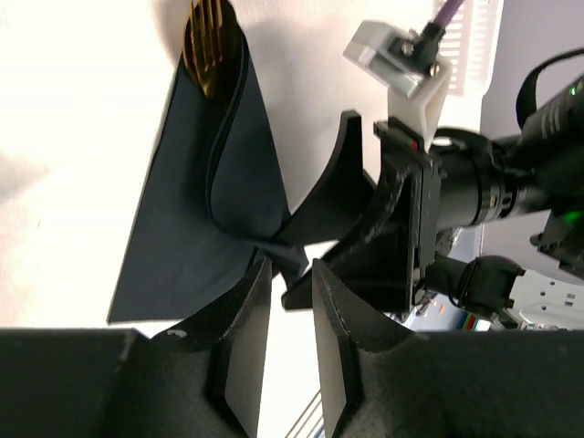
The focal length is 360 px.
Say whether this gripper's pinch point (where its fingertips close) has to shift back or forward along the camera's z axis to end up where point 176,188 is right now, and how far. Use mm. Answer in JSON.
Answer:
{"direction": "forward", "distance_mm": 71}

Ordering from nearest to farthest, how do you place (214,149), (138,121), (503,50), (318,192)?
(138,121) < (214,149) < (318,192) < (503,50)

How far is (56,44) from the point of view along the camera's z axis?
15.6cm

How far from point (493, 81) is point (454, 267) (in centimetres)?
33.9

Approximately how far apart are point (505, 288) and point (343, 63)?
0.387m

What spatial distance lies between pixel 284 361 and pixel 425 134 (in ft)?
0.872

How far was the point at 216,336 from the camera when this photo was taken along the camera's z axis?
72 millimetres

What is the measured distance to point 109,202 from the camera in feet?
0.629

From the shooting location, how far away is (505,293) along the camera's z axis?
49.1 centimetres

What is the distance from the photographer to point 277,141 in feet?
0.899

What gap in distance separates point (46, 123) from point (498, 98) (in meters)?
0.702

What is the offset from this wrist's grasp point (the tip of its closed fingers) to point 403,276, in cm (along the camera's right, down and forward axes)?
(6.9, 1.5, 7.0)

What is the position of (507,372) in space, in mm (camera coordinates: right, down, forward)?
(19, 13, 32)

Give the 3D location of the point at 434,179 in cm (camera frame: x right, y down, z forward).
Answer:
(7.3, -2.4, 18.6)

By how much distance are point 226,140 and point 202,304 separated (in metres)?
0.119

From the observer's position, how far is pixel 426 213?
0.193 m

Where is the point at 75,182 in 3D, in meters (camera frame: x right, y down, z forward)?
(-0.109, -0.021, 0.177)

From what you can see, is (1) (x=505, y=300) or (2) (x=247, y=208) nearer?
(2) (x=247, y=208)

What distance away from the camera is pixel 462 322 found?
3.046 ft

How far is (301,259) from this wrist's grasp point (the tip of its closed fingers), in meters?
0.168

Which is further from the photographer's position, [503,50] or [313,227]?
[503,50]

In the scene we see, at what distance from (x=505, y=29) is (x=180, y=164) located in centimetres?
60.8

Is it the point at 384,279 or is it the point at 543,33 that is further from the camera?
the point at 543,33

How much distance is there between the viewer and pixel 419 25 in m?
0.386

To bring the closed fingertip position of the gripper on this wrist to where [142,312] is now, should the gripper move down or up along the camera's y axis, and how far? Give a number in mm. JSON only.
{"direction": "down", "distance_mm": 38}

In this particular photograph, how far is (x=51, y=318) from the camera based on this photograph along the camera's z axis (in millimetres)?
185

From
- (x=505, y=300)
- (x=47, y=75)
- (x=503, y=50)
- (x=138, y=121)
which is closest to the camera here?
(x=47, y=75)
